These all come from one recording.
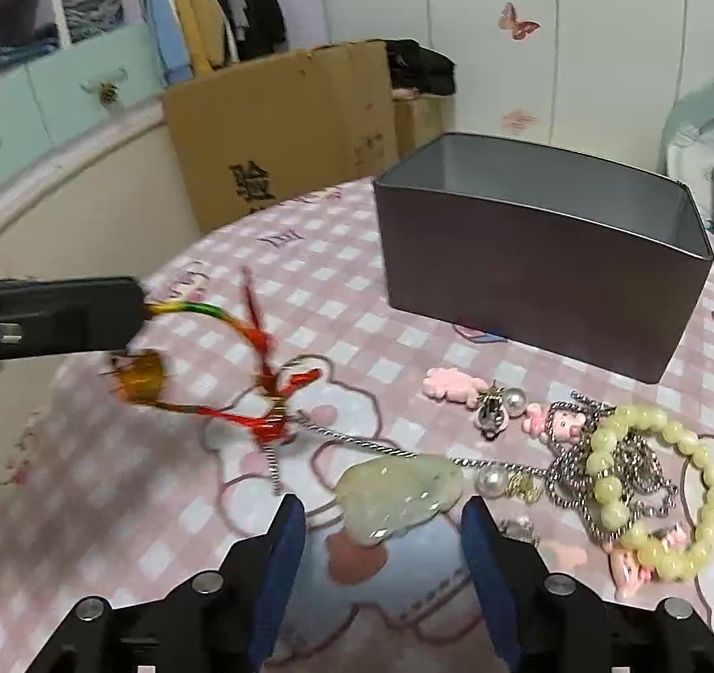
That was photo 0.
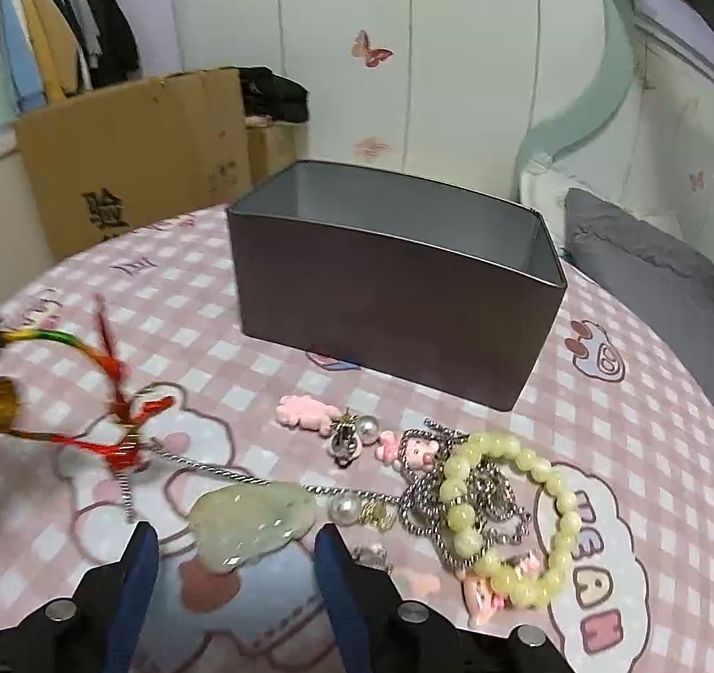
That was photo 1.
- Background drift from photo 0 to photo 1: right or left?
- Left
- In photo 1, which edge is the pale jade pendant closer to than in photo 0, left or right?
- Left
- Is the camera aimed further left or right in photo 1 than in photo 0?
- Right
